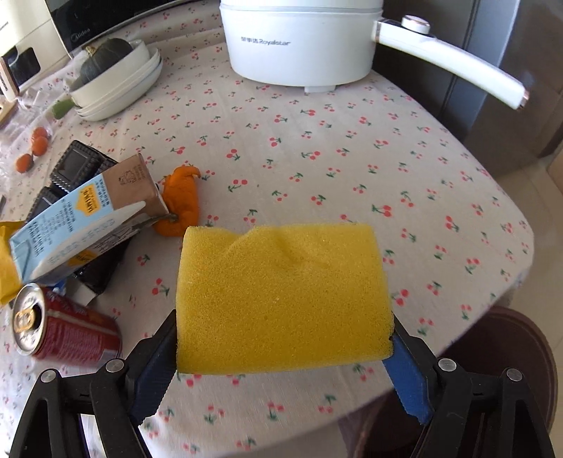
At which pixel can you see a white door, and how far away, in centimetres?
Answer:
White door not visible.
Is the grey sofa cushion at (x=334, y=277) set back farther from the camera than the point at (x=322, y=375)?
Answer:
Can't see any grey sofa cushion.
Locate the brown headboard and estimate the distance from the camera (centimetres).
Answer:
No brown headboard visible.
